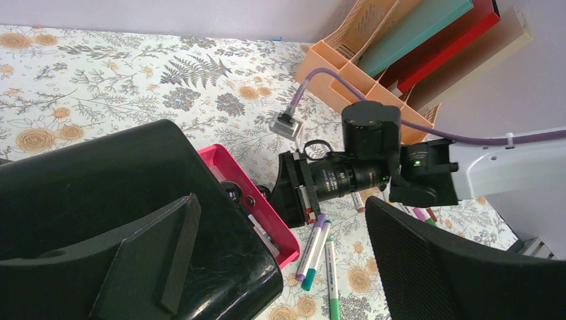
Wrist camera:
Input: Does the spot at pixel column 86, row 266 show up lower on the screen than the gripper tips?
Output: yes
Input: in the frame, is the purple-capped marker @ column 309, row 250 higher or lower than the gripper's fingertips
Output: lower
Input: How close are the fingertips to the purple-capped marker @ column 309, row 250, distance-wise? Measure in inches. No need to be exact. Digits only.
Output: 13
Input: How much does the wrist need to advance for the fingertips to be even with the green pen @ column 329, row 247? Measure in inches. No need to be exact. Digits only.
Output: 4
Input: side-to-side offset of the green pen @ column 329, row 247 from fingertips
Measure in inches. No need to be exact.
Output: right: 3
